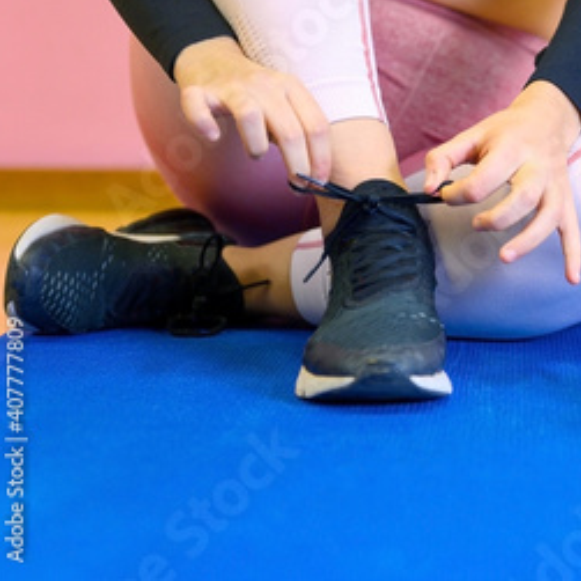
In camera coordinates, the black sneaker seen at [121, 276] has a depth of 1.39 metres.
